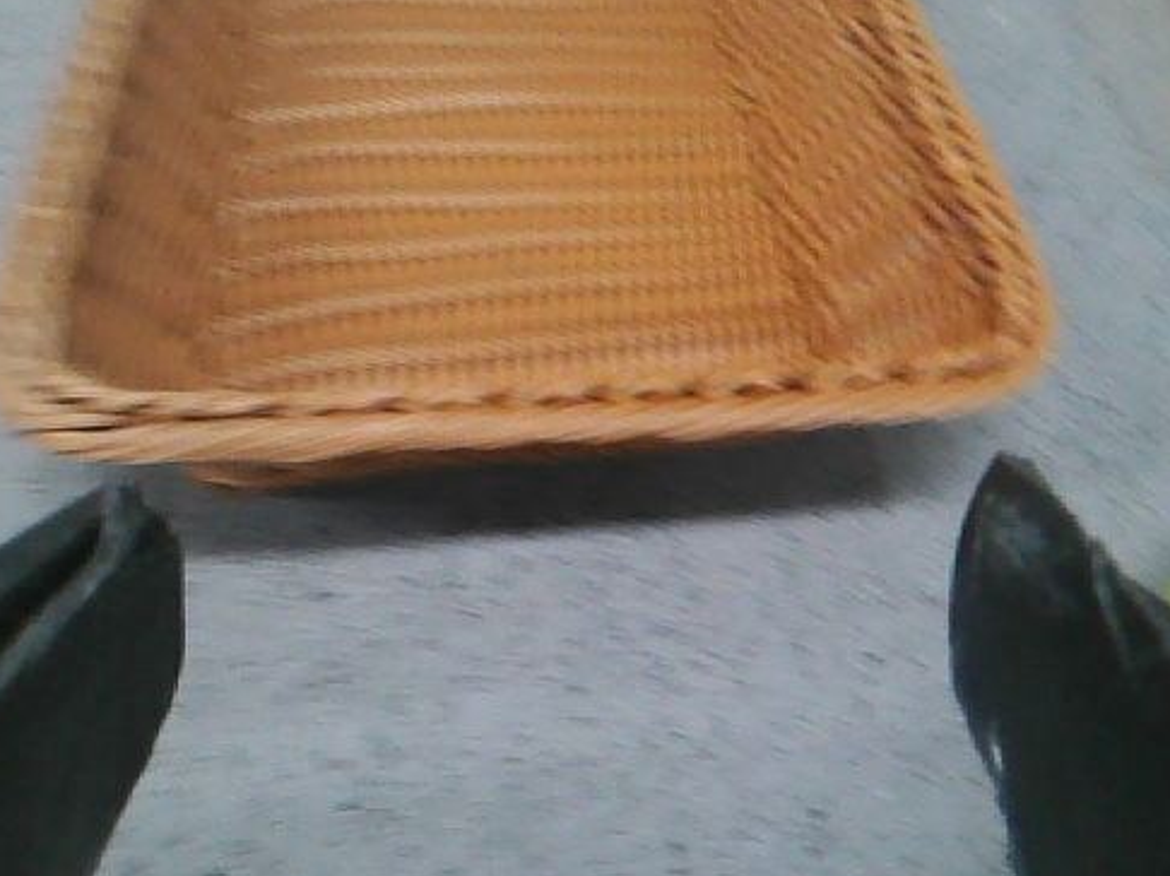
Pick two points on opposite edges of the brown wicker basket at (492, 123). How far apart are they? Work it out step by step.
Real size ≈ 24.1 cm
Opposite edges: (46, 141), (981, 141)
Apparent size = 981 - 46 = 935 px
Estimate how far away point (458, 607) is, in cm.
28.9
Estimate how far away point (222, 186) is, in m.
0.36
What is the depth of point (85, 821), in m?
0.09
